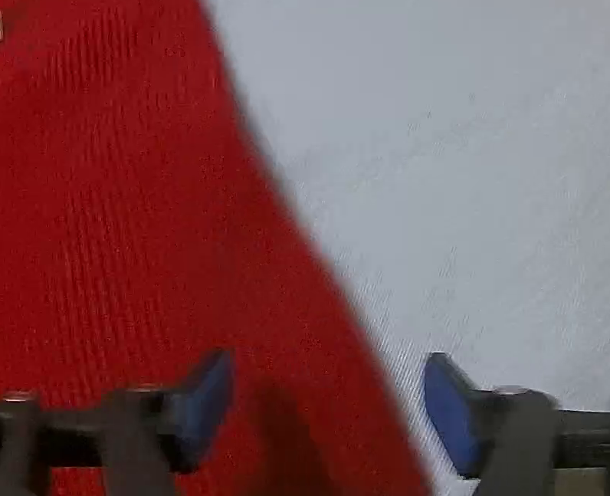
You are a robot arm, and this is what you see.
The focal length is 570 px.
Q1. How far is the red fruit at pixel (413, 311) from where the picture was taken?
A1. I can't answer that: there isn't a red fruit in the photo.

Q2. Work out how far the spot at (33, 384) is from the camera's viewpoint.
A2. roughly 213 mm

Q3. Give me the depth of the spot at (385, 314).
A3. roughly 212 mm

